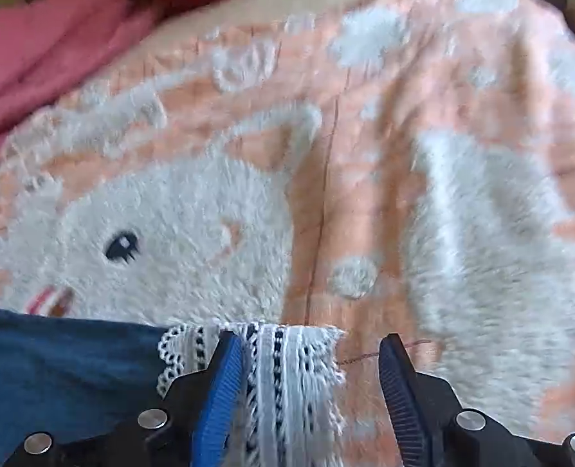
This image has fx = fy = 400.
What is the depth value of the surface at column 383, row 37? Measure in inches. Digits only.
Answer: 14.9
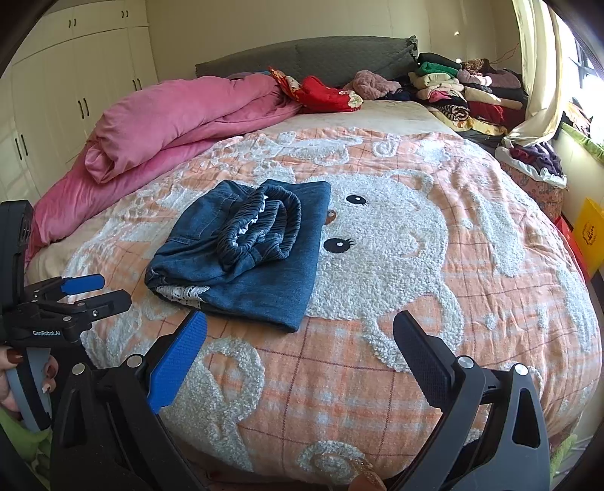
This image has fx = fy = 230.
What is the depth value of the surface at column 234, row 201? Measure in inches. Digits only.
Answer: 11.0
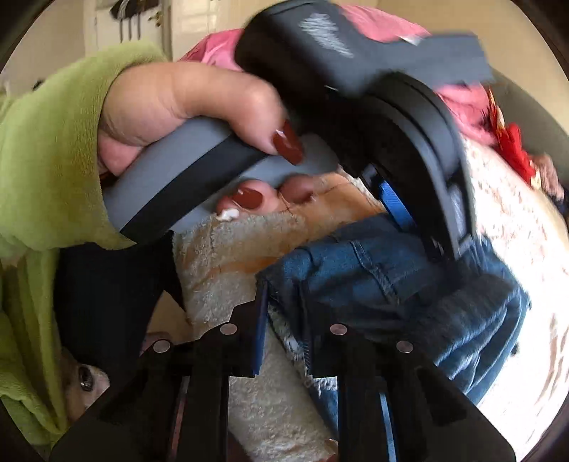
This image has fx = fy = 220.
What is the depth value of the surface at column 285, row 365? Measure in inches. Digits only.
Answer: 5.0
